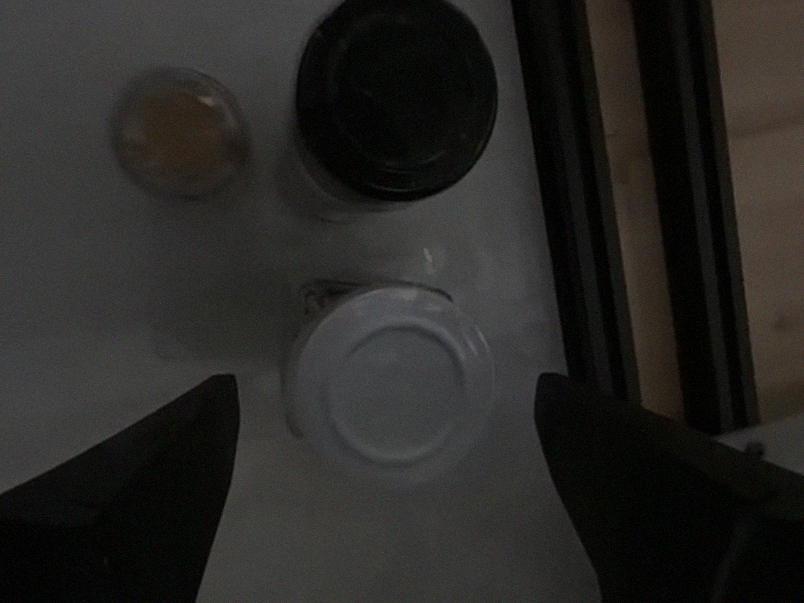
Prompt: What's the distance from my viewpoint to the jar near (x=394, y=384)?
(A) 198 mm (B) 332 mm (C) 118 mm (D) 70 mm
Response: C

